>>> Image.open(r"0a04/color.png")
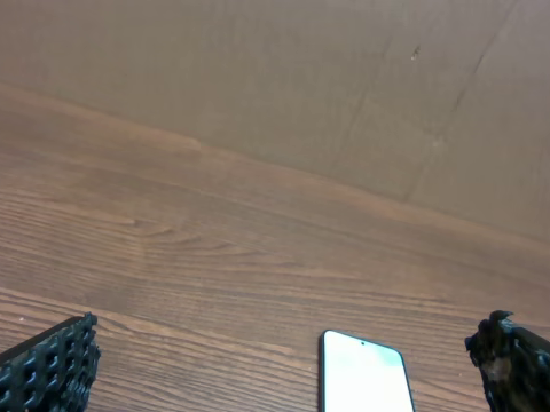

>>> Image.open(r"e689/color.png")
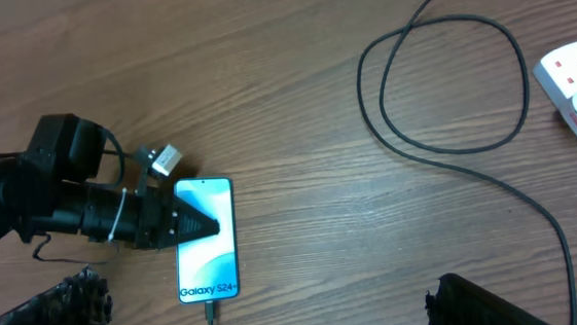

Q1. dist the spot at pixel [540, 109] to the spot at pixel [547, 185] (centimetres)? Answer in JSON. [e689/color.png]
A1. {"value_cm": 8.9}

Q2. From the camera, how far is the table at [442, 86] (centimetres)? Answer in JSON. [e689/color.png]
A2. {"value_cm": 42.8}

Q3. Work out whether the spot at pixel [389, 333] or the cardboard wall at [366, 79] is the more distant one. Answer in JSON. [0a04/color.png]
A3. {"value": "cardboard wall at [366, 79]"}

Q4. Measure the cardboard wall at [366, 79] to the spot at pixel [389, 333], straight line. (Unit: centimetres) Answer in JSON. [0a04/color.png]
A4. {"value_cm": 38.1}

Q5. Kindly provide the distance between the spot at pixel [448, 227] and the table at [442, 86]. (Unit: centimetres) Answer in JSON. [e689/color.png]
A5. {"value_cm": 17.5}

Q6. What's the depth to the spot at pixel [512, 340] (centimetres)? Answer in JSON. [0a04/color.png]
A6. {"value_cm": 8.7}

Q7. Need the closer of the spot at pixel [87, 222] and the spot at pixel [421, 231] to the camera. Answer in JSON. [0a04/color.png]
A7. {"value": "spot at pixel [87, 222]"}

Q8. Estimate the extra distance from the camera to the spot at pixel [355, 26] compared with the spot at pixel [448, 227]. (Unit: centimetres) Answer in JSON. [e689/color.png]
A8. {"value_cm": 8.1}

